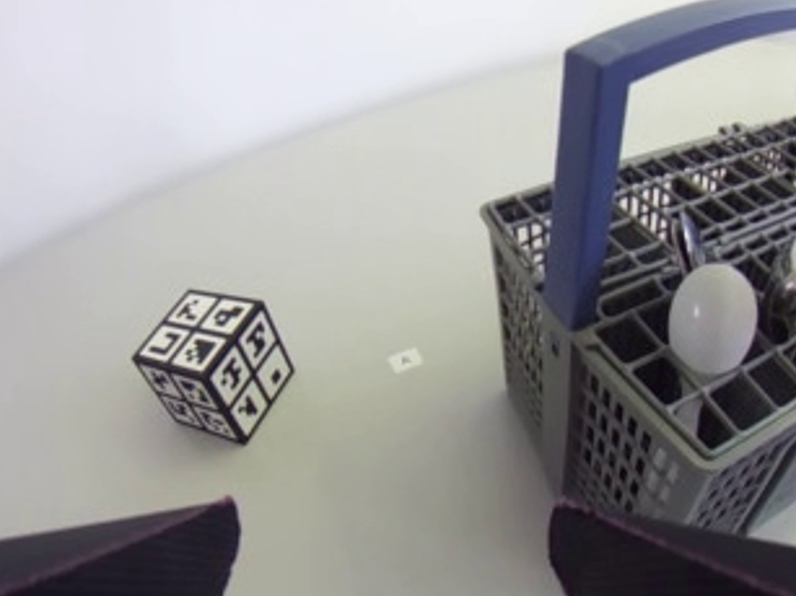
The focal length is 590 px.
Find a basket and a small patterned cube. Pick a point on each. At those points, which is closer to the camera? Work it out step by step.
Basket: pixel (709, 470), depth ≈ 14.5 cm
Small patterned cube: pixel (213, 361), depth ≈ 29.8 cm
Comparison: 14.5 < 29.8
Closer: basket
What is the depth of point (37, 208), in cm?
55.6
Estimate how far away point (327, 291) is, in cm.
41.3
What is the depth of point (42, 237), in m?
0.580
